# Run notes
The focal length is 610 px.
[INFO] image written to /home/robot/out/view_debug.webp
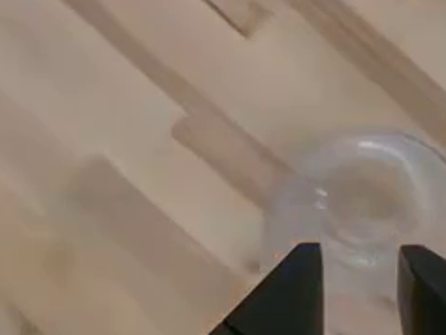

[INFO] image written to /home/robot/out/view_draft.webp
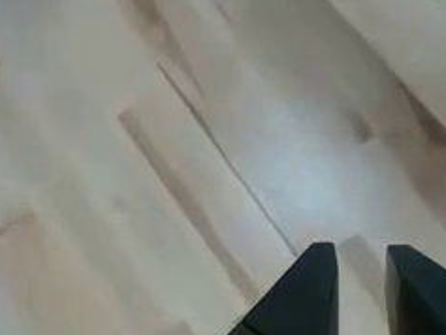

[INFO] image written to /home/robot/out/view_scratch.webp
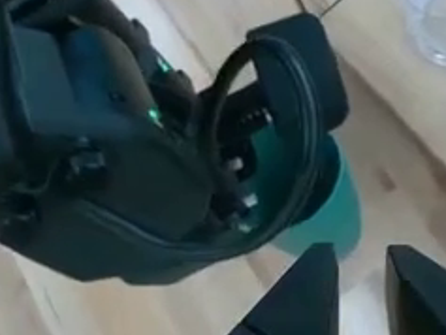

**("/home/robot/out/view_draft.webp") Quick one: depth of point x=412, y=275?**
9 cm.

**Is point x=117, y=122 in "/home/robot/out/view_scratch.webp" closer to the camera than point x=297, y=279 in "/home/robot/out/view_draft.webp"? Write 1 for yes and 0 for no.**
0

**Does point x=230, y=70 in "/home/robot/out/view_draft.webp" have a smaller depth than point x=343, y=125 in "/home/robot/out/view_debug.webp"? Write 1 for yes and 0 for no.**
0

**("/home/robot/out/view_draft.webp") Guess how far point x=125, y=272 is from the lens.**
43 cm.

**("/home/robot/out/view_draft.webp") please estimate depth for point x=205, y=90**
41 cm.

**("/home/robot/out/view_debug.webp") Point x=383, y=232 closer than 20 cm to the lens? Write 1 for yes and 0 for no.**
0

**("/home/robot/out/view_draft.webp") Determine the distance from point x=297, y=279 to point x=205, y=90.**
33 cm.

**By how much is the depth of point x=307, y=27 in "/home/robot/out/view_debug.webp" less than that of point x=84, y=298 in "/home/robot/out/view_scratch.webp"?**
26 cm.

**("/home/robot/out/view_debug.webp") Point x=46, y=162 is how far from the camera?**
31 cm.

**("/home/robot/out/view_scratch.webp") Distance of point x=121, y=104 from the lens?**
19 cm.

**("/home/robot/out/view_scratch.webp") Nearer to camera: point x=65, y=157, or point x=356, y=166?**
Point x=65, y=157.

